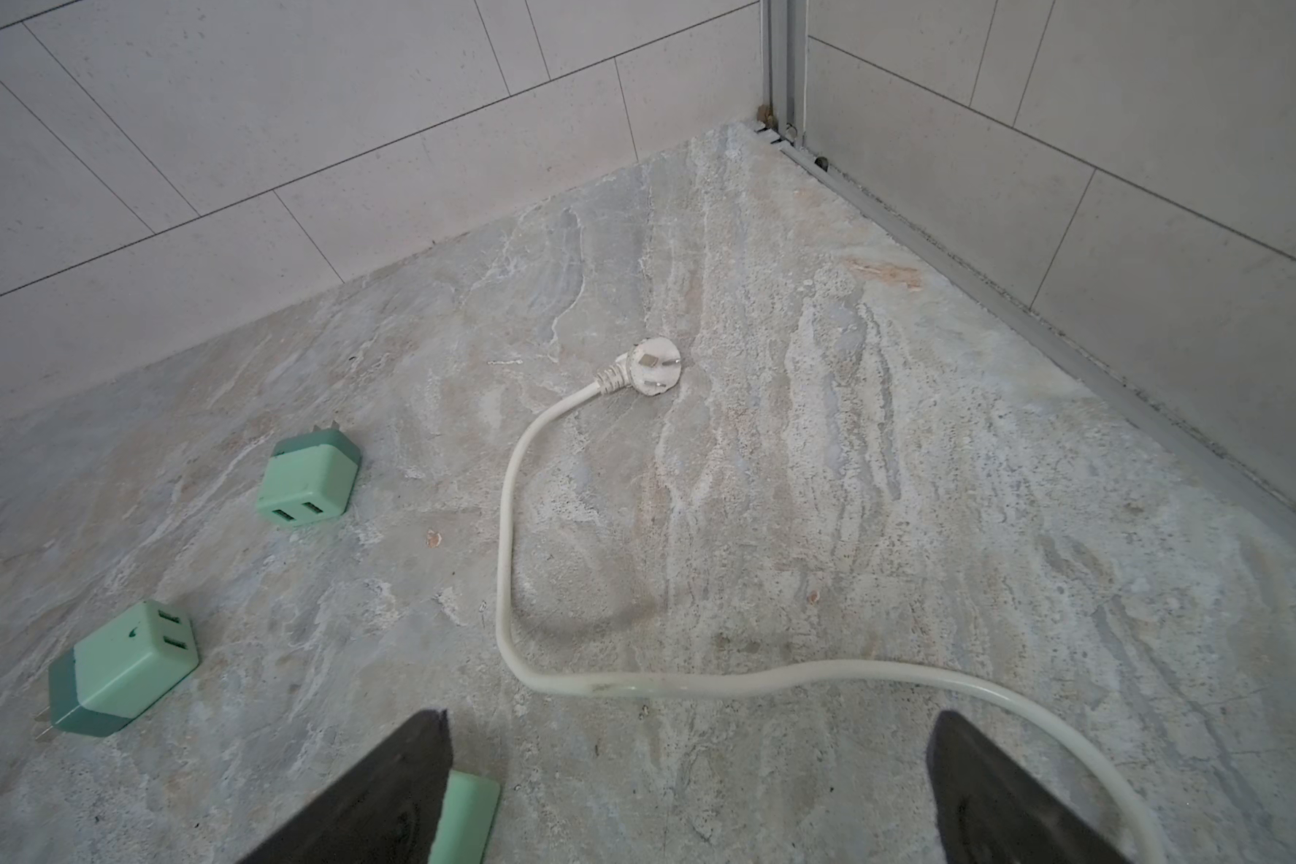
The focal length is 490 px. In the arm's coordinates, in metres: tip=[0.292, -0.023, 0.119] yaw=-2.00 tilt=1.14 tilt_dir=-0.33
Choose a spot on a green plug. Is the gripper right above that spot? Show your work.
Green plug: at (309, 478)
Spot straight below the gripper: (733, 804)
Error right in the image ≈ -0.226 m
Error up in the image ≈ 0.148 m
Image right, in the arm's axes = (cos(yaw), sin(yaw)) = (cos(-2.00), sin(-2.00)) = (-0.416, -0.909)
Image up, in the arm's axes = (-sin(yaw), cos(yaw)) = (0.909, -0.416)
Move = error right × image right + error up × image up = -0.226 × (-0.416, -0.909) + 0.148 × (0.909, -0.416) = (0.229, 0.144) m
Target = tip + move = (0.292, -0.023) + (0.229, 0.144) = (0.521, 0.121) m
Distance to move = √(0.229² + 0.144²) = 0.271 m
Lined up (within 0.02 m)? 0.271 ≥ 0.02, so no
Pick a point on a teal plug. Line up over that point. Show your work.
Teal plug: at (119, 670)
Spot straight below the gripper: (733, 804)
Error right in the image ≈ -0.282 m
Error up in the image ≈ 0.054 m
Image right, in the arm's axes = (cos(yaw), sin(yaw)) = (cos(-2.00), sin(-2.00)) = (-0.416, -0.909)
Image up, in the arm's axes = (-sin(yaw), cos(yaw)) = (0.909, -0.416)
Move = error right × image right + error up × image up = -0.282 × (-0.416, -0.909) + 0.054 × (0.909, -0.416) = (0.166, 0.234) m
Target = tip + move = (0.292, -0.023) + (0.166, 0.234) = (0.458, 0.211) m
Distance to move = √(0.166² + 0.234²) = 0.287 m
Lined up already (within 0.02 m)? 0.287 ≥ 0.02, so no
